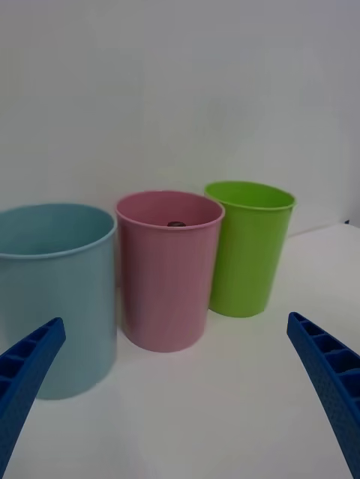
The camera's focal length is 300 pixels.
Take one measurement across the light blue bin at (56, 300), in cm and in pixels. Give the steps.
Physical span ≈ 26.6 cm
Opposite edges: (57, 204), (59, 399)
Span in pixels = √((59 - 57)² + (399 - 204)²) = 195 px
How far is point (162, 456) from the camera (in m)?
0.331
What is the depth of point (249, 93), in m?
0.587
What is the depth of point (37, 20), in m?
0.377
